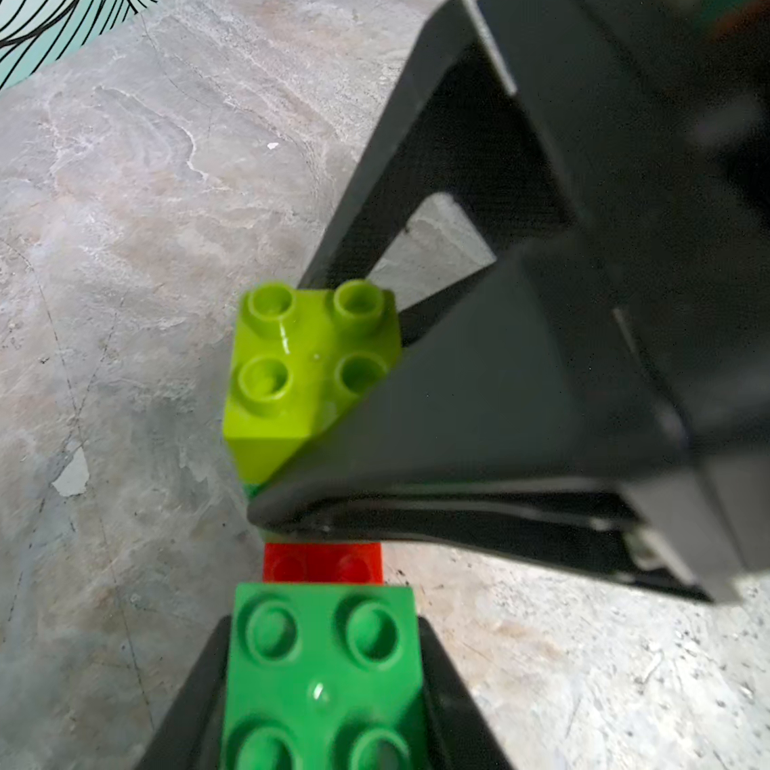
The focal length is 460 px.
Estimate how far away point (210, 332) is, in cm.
24.1
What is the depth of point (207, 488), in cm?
19.5
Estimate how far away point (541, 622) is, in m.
0.163
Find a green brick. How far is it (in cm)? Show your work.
Pixel: (323, 666)
Opposite edges: (227, 676), (422, 676)
Apparent size = 422 - 227 = 195 px
Physical size ≈ 3.0 cm
Depth = focal length * physical size / apparent size = 460 * 3.0 / 195 = 7.1 cm
